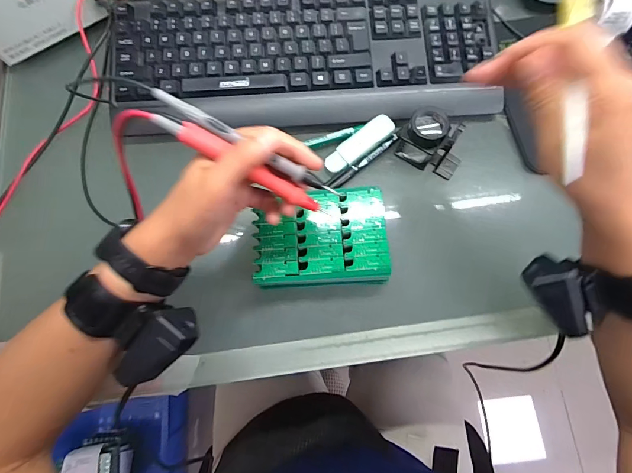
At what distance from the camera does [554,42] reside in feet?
0.69

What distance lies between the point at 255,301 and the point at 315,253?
0.09 meters

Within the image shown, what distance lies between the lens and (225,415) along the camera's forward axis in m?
0.58

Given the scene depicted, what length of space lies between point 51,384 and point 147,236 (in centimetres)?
12.6

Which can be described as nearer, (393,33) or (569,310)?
(569,310)

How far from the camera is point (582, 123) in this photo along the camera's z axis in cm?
21.1

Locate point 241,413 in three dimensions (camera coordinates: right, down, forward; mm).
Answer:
(-127, 302, 585)

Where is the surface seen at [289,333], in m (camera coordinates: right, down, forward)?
(-0.027, 0.098, 0.347)

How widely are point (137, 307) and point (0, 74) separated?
38.8cm

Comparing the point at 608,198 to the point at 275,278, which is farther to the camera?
the point at 275,278

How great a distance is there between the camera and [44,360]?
242mm

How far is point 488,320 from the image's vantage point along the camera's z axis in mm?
350

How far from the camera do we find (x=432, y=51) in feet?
1.27

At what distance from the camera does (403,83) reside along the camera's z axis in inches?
15.18

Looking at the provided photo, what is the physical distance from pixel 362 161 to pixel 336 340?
0.632 feet

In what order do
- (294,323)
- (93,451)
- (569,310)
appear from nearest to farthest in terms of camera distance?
(569,310) → (294,323) → (93,451)

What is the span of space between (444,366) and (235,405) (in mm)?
378

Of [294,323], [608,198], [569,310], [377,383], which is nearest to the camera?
[608,198]

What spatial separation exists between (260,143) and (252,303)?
181mm

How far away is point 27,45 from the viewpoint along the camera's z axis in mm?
404

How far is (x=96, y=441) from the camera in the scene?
0.87m

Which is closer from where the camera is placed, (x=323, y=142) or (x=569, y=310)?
(x=569, y=310)

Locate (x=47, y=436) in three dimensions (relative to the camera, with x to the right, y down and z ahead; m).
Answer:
(-0.202, 0.151, 0.259)
